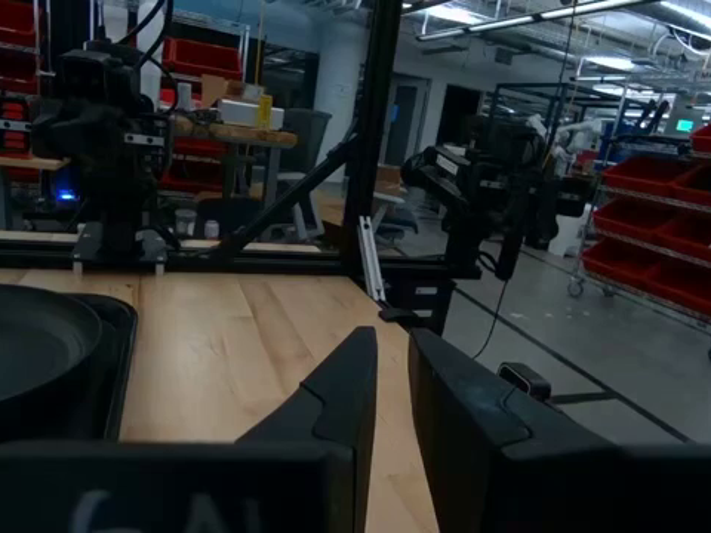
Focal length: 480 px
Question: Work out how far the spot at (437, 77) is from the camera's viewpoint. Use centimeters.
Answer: Approx. 480.8 centimeters.

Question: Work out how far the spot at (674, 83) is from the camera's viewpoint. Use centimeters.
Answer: Approx. 428.5 centimeters.

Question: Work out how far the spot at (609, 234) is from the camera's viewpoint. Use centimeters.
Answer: Approx. 309.7 centimeters.

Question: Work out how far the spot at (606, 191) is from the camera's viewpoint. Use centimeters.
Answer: Approx. 312.7 centimeters.

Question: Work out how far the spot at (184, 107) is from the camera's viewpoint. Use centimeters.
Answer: Approx. 245.5 centimeters.

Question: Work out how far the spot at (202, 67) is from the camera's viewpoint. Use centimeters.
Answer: Approx. 357.2 centimeters.

